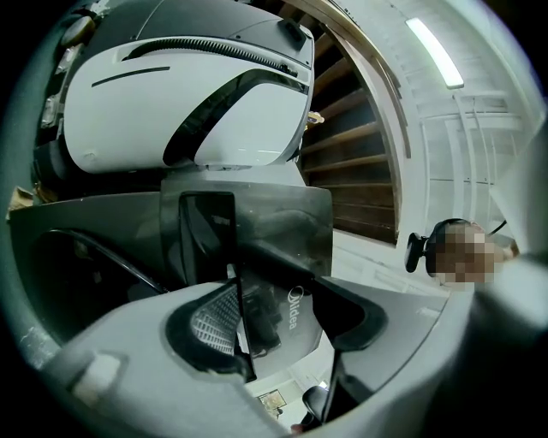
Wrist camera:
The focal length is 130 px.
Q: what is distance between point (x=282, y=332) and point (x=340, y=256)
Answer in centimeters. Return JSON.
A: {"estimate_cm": 235.7}
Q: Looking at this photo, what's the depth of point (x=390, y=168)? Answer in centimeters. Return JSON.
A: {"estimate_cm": 84.6}
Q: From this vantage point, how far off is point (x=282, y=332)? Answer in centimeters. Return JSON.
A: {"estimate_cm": 9.5}
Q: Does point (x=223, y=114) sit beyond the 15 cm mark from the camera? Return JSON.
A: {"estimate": true}
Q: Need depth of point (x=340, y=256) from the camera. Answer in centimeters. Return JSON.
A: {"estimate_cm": 207.2}
